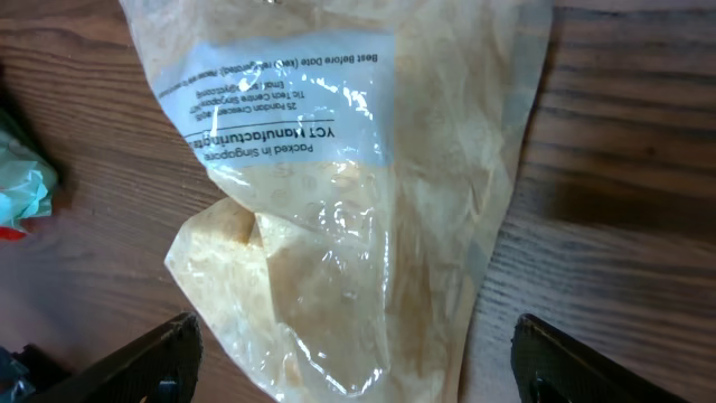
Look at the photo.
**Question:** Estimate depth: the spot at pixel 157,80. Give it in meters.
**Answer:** about 0.101 m

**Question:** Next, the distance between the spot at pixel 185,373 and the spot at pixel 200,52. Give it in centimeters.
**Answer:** about 7.9 cm

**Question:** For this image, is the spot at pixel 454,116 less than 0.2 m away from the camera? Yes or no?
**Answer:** yes

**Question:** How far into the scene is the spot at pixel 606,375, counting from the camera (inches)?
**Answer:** about 2.4 in

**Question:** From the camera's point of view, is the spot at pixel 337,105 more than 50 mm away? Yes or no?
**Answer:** yes

